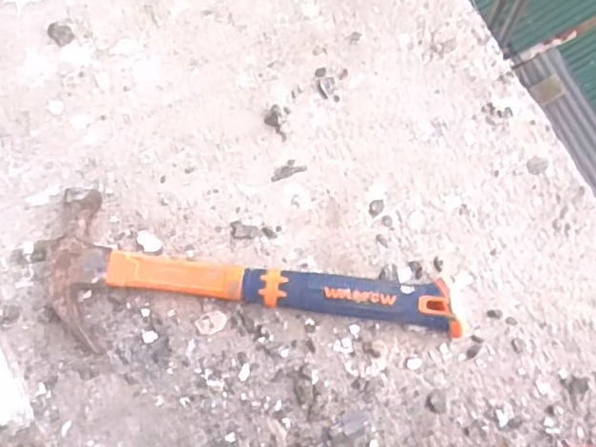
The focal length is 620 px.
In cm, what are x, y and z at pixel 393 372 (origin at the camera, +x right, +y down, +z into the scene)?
(7.5, 11.7, 49.0)

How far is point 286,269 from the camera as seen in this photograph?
50.6 cm

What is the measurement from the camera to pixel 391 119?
1.765ft

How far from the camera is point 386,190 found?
524mm

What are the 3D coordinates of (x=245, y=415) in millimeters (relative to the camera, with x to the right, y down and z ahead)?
(-40, 148, 483)

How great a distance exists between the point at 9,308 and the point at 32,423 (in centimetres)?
9.1

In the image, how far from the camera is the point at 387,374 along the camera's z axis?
1.603 feet

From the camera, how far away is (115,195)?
0.52 m

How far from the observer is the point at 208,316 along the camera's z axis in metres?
0.50

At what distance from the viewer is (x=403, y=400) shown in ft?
1.59

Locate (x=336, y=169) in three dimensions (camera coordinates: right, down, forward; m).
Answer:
(0.032, -0.045, 0.527)

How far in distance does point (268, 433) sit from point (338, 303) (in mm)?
113

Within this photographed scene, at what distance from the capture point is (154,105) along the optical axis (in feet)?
1.77

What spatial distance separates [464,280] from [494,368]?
7.3 centimetres

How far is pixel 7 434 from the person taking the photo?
1.474 feet

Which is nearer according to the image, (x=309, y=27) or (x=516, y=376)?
(x=516, y=376)

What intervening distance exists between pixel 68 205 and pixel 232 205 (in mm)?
129

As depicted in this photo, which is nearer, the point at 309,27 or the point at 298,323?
the point at 298,323

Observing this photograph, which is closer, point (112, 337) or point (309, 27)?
point (112, 337)

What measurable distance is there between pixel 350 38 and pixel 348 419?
0.32 m

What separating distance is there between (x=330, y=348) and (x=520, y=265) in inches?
6.72
